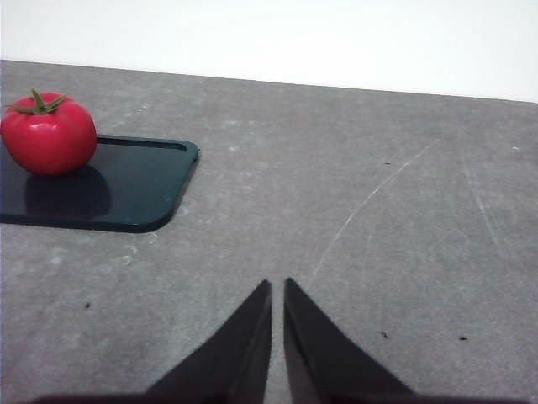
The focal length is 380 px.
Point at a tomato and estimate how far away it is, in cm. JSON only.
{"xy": [47, 130], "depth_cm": 33.1}
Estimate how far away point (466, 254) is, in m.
0.323
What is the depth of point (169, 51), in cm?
66.9
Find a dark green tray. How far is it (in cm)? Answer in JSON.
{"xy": [129, 188], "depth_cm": 36.0}
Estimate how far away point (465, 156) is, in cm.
48.4
